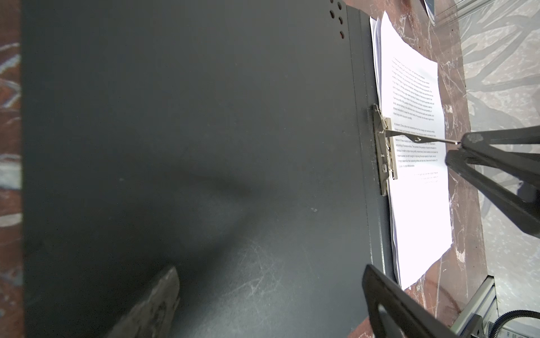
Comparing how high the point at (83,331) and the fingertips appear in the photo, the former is lower.
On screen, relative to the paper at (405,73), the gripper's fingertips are lower.
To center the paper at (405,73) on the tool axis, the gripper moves 21.4 cm right and 7.9 cm up.
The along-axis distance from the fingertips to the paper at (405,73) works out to 25.6 cm.
